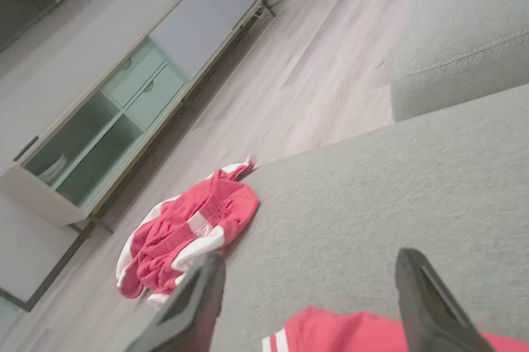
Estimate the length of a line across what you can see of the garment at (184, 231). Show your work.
True size ≈ 19.3 cm
Opposite edges: (119, 289), (240, 182)
Size in the image = √((240 − 119)² + (289 − 182)²) = 162 px
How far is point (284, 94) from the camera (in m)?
1.847
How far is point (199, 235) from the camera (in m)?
0.444
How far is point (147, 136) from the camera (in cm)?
229.0
